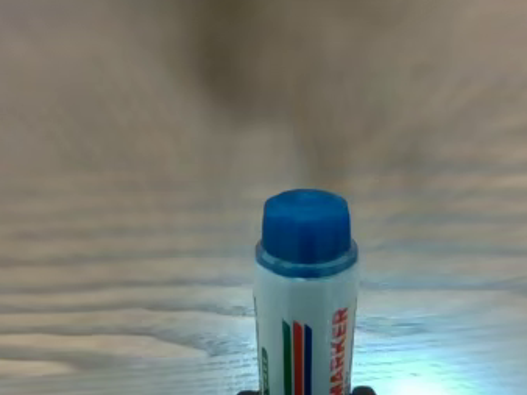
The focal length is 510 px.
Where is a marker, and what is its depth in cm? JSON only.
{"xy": [307, 247], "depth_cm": 6.6}
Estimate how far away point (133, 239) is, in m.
0.208
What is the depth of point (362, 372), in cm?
21.5
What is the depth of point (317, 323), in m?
0.069
